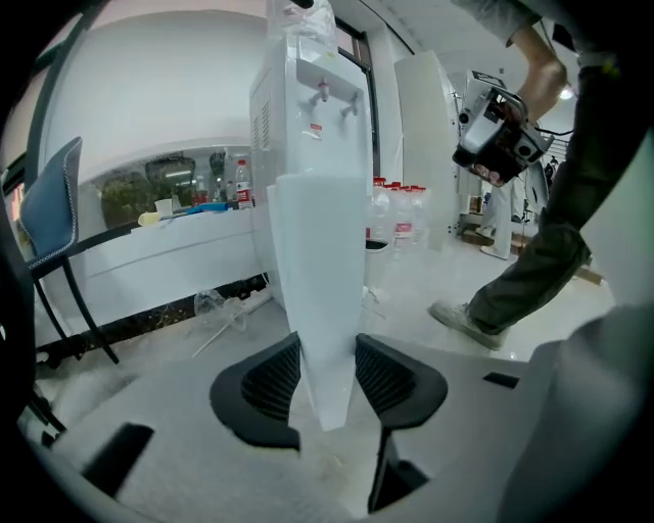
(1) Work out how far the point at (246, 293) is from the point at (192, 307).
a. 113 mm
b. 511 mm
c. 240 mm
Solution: c.
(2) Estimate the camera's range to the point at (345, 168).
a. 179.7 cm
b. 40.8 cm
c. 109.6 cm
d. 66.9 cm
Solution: b.
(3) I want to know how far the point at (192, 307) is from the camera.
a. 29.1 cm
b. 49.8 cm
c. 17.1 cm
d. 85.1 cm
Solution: b.
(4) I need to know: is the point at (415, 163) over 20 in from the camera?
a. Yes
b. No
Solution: a.
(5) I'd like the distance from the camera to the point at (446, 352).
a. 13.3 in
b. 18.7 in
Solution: a.
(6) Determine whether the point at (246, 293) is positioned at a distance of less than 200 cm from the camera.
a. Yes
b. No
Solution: a.
